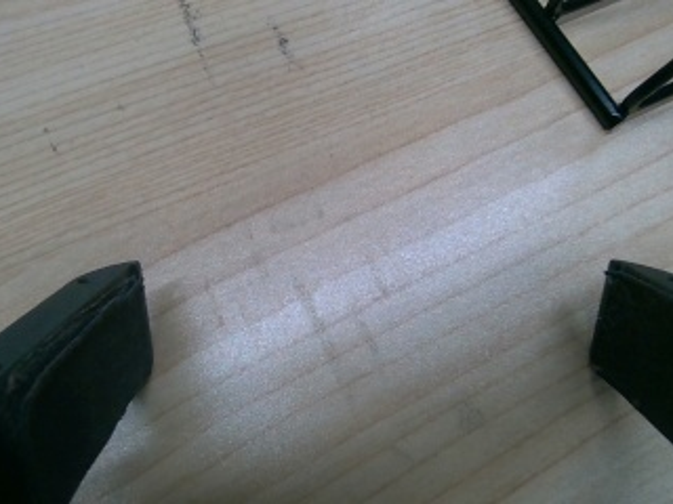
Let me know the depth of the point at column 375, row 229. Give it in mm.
107 millimeters.

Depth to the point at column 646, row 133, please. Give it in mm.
115 millimeters.

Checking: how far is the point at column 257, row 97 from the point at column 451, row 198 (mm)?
55 millimeters.

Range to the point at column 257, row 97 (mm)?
117 millimeters.

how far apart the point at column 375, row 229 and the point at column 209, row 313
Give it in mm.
42 millimeters.

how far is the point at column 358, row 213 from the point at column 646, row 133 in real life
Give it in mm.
75 millimeters.

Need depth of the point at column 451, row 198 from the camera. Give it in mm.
109 millimeters.

